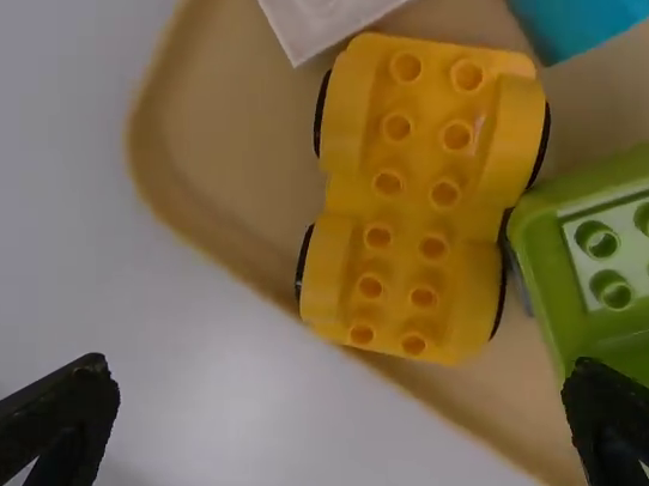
Is the yellow chassis seen at column 416, row 202 found on the right side of the jaws from the camera's view?
A: No B: Yes
Answer: B
